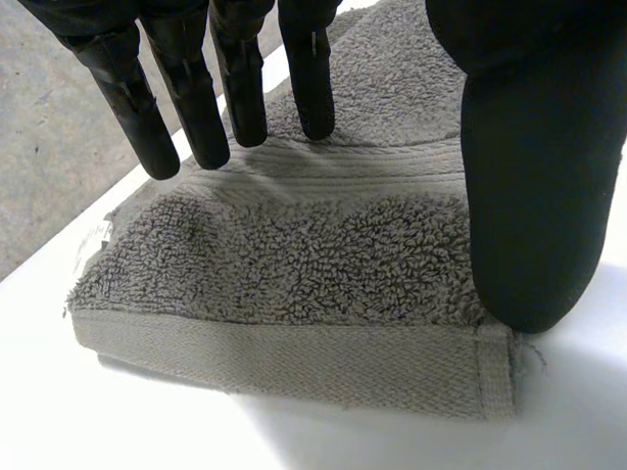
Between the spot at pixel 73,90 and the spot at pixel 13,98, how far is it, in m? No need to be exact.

0.07m

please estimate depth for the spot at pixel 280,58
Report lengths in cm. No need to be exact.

64cm

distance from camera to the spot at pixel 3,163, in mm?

526mm

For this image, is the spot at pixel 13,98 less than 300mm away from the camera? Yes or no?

no

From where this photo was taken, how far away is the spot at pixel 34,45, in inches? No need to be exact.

21in

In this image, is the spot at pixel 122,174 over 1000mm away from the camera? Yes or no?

no

